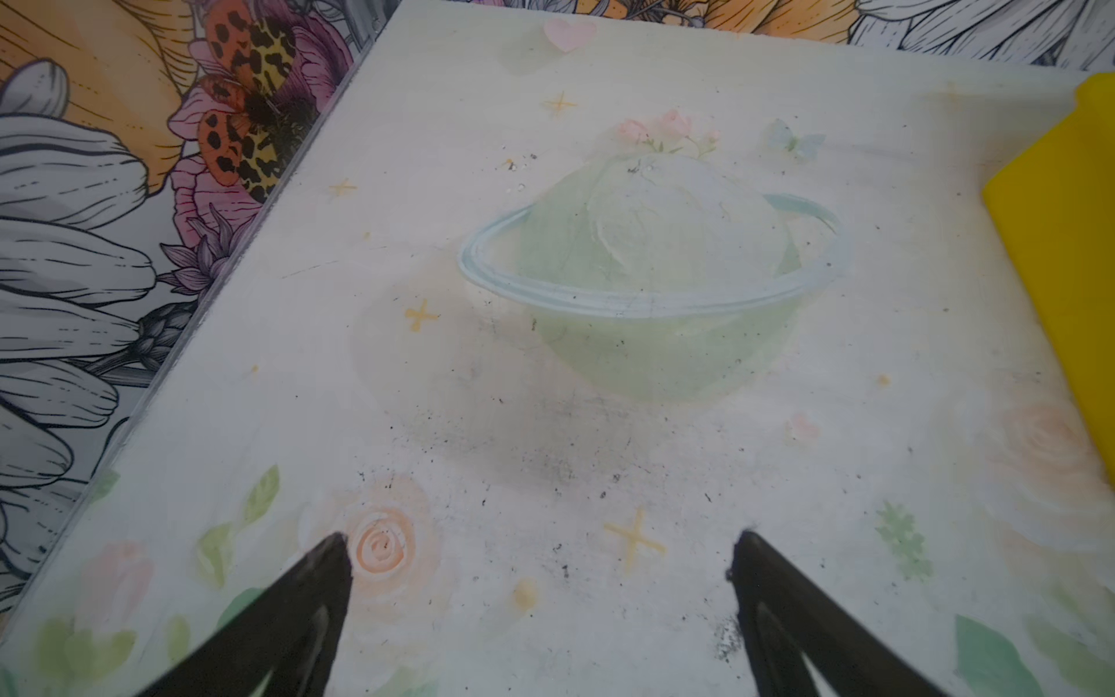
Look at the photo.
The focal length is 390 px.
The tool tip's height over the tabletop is 13.0 centimetres.
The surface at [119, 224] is 3.6 centimetres above the tabletop.
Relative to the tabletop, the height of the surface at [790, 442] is 0.0 centimetres.
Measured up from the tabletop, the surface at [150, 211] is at 2.8 centimetres.
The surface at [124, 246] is 2.7 centimetres above the tabletop.
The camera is 23.7 centimetres above the tabletop.
